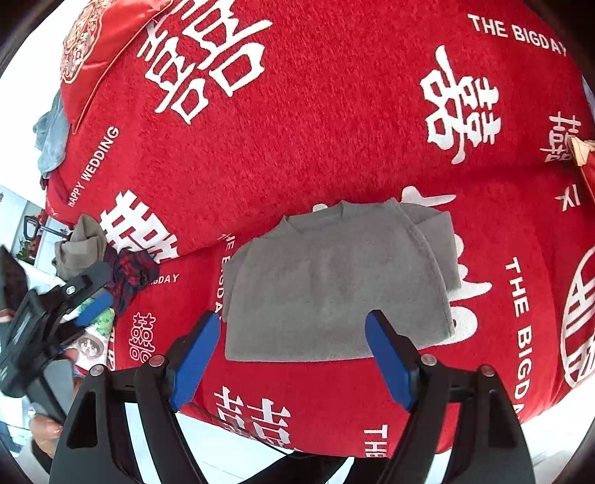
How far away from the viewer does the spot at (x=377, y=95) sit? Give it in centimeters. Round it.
27 centimeters
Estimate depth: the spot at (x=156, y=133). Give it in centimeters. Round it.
36 centimeters
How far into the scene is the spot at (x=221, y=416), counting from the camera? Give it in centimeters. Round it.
42 centimeters
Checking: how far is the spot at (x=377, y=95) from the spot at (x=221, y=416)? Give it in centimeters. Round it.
71 centimeters
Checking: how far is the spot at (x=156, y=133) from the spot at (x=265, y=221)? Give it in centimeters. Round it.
32 centimeters
